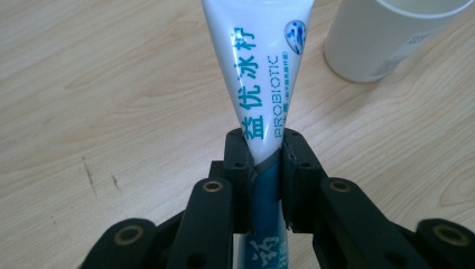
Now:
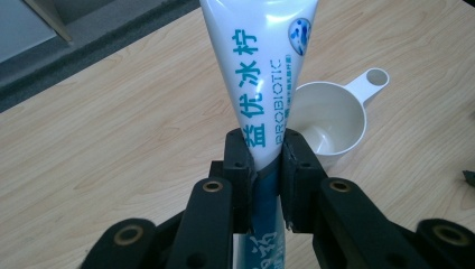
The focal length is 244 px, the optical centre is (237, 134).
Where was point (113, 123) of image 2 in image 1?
[113, 14]
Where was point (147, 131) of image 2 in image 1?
[156, 24]
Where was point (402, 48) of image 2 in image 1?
out of view
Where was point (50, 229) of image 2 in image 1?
[38, 132]
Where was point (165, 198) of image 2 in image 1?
[179, 103]
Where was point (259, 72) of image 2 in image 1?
moved
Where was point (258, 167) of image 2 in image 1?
moved
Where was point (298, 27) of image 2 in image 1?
moved
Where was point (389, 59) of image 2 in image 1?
out of view
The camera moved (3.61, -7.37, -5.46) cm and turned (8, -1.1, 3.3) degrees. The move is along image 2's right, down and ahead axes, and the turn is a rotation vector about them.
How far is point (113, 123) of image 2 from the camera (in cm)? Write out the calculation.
Same point in image 1: (113, 14)
Lens distortion: small
Corrected for the turn = (113, 14) rotated by (-8, 1.1, -3.3) degrees = (120, 61)
Parallax in y = 61 - 123 = -62 px
Pixels from centre = 61 - 134 = -73 px
Depth = (focal length * move down - pixels from centre * move ahead) / parallax = (244 * (-7.37) - (-73) * (-5.46)) / (-62) = (-1798.28 - 398.58) / (-62) = -2196.86 / (-62) = 35.4 cm
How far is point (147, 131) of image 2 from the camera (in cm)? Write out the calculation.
Same point in image 1: (156, 24)
Lens distortion: small
Corrected for the turn = (156, 24) rotated by (-8, 1.1, -3.3) degrees = (160, 68)
Parallax in y = 68 - 131 = -63 px
Pixels from centre = 68 - 134 = -66 px
Depth = (focal length * move down - pixels from centre * move ahead) / parallax = (244 * (-7.37) - (-66) * (-5.46)) / (-63) = (-1798.28 - 360.36) / (-63) = -2158.64 / (-63) = 34.3 cm
